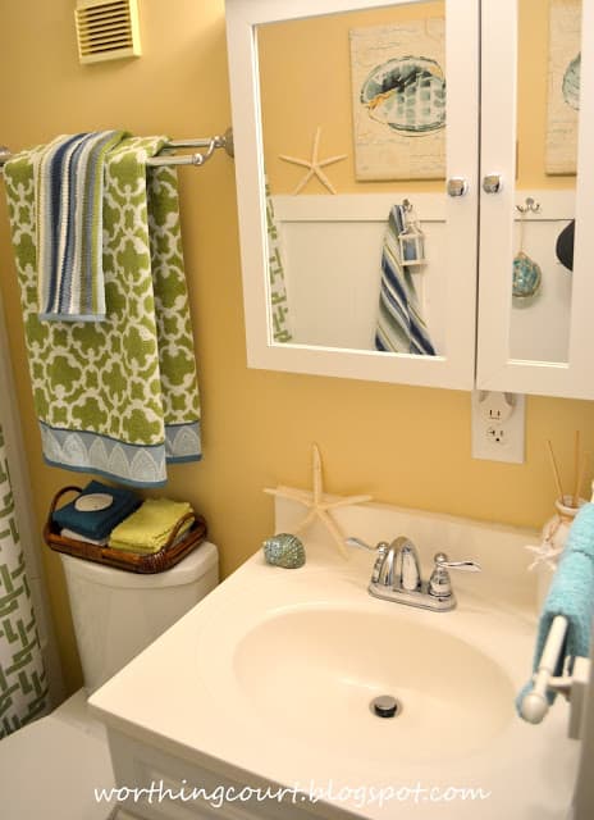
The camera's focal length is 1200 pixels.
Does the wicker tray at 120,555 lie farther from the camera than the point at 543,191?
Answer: yes
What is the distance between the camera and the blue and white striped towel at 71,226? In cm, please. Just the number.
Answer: 227.0
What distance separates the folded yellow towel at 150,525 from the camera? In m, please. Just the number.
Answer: 2.443
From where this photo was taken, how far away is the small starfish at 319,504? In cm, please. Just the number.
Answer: 233.3
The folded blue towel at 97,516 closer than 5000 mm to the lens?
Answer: yes
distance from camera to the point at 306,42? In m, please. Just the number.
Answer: 2.074
